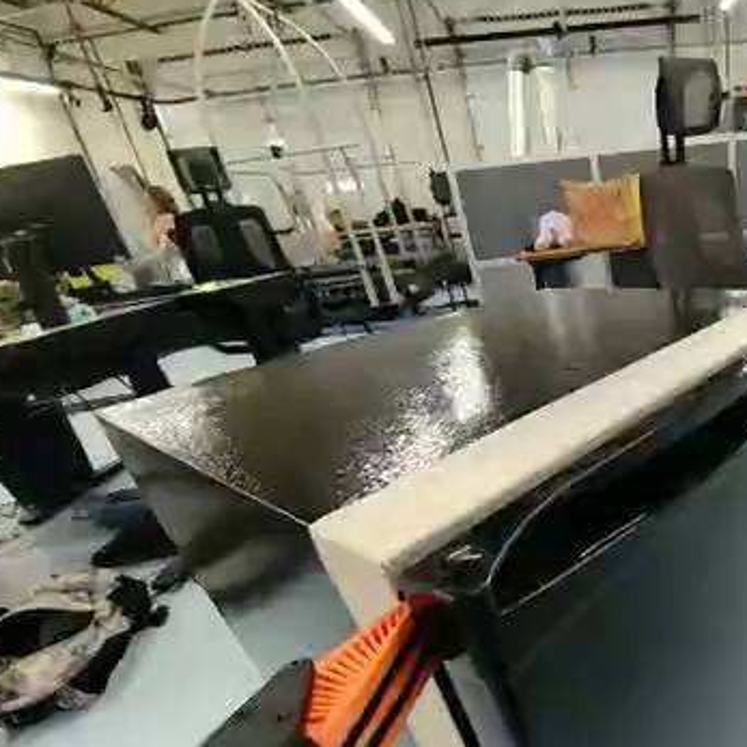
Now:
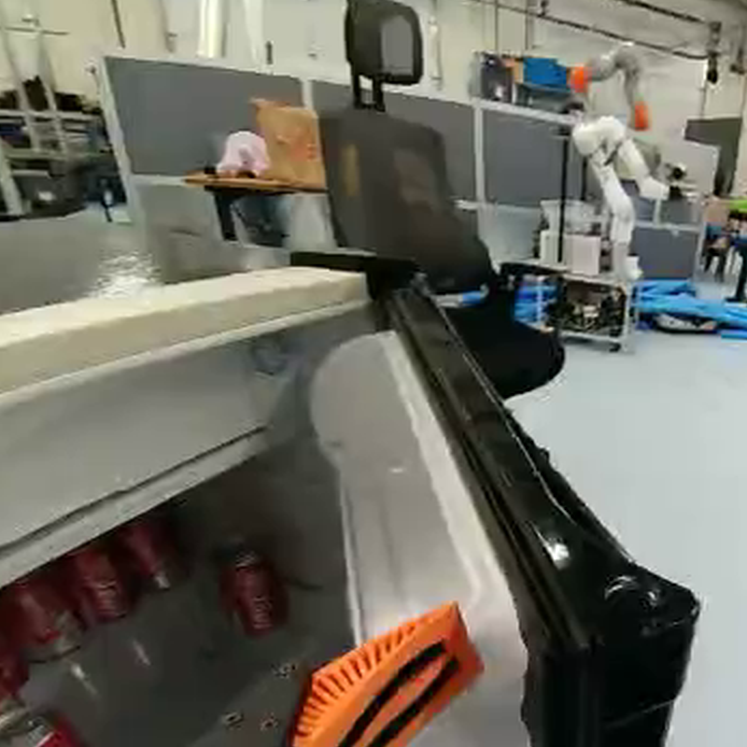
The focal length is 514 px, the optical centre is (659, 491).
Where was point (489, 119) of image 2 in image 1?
[742, 149]
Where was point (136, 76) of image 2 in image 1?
[474, 182]
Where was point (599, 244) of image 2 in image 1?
out of view
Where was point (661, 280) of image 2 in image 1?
out of view
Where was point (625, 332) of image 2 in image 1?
out of view
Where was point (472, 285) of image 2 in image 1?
out of view
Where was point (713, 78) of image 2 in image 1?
out of view
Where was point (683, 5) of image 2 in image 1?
out of view
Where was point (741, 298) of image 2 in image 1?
out of view
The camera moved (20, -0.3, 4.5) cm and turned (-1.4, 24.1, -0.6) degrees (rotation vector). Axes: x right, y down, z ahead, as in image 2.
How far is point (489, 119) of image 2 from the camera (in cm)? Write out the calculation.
Same point in image 1: (742, 149)
Lens distortion: small
With the camera's turn undone = (742, 149) rotated by (1.4, -24.1, 0.6) degrees = (525, 123)
Shift in x = 525 - 489 = 36 px
Pixels from centre = 525 - 659 = -134 px
Depth = (focal length · move right - pixels from centre · move ahead) / shift = (514 · 20 - (-134) · 4.5) / 36 = (10280 - (-603)) / 36 = 10883 / 36 = 302.3 cm
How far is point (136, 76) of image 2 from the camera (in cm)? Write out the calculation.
Same point in image 1: (474, 182)
Lens distortion: too large to triangulate
Depth by eye ≈ 216.5 cm
